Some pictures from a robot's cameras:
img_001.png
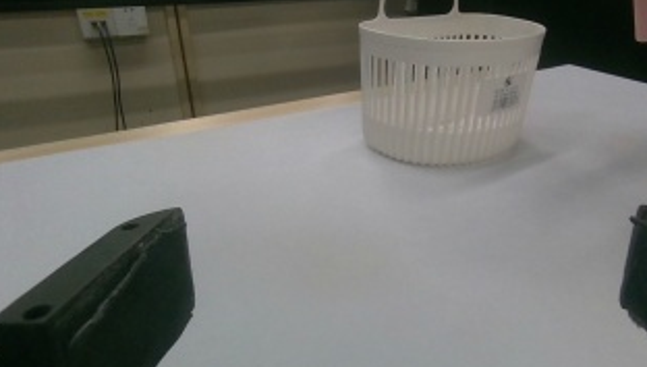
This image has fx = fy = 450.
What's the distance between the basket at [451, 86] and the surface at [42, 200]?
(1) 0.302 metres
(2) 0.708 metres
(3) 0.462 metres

1

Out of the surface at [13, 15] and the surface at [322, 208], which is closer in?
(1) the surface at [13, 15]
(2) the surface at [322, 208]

2

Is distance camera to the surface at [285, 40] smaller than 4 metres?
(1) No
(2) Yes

2

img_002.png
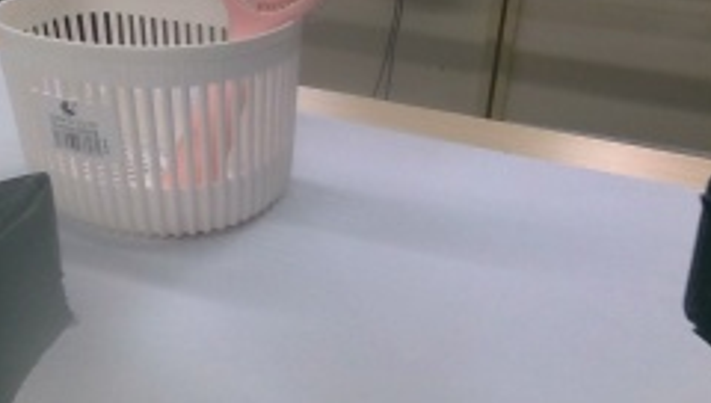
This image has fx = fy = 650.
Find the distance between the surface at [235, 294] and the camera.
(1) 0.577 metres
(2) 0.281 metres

2

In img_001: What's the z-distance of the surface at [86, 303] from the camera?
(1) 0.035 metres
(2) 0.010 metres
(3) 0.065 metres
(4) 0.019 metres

3

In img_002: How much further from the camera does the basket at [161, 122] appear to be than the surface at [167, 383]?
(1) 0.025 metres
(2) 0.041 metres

2

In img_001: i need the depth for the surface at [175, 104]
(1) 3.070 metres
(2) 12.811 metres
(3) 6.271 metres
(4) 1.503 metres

4

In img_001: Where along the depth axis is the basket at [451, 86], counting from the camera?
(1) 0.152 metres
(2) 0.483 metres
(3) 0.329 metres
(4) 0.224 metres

3

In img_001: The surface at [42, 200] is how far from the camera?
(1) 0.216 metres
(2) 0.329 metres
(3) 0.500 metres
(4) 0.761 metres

2

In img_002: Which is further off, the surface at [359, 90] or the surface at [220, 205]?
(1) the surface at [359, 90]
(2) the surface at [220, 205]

1

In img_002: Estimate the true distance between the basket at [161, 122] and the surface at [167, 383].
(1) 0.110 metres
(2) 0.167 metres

1

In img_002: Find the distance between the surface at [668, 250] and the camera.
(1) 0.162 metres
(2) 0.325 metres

2

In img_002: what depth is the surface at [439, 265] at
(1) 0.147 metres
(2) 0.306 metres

2

